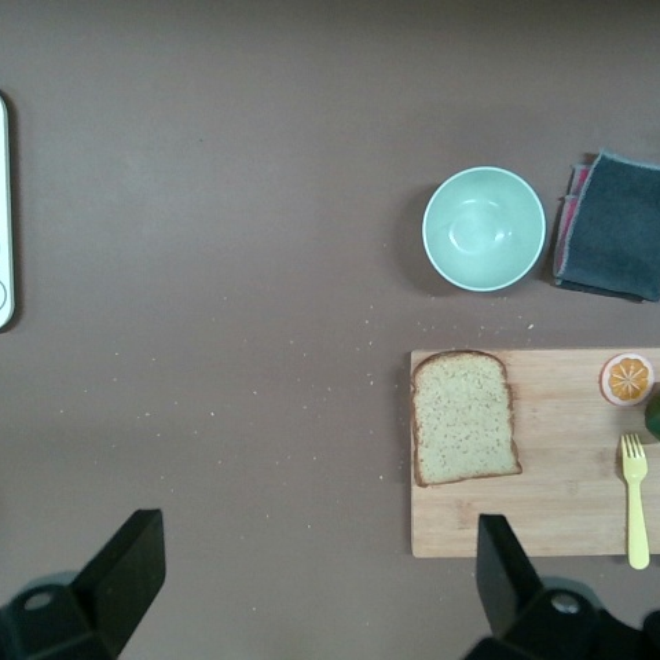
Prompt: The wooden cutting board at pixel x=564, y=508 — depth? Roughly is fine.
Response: The distance between the lens and the wooden cutting board at pixel x=564, y=508 is 59 cm.

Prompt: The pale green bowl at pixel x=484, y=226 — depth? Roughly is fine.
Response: The distance between the lens and the pale green bowl at pixel x=484, y=226 is 55 cm.

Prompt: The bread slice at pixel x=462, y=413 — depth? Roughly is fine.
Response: The distance between the lens and the bread slice at pixel x=462, y=413 is 56 cm.

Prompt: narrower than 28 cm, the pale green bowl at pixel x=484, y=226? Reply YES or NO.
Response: YES

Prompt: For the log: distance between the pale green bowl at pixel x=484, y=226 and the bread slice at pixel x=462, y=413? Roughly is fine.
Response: The real-world distance between the pale green bowl at pixel x=484, y=226 and the bread slice at pixel x=462, y=413 is approximately 20 cm.

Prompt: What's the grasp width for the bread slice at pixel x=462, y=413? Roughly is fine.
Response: The span of the bread slice at pixel x=462, y=413 from edge to edge is 10 cm.

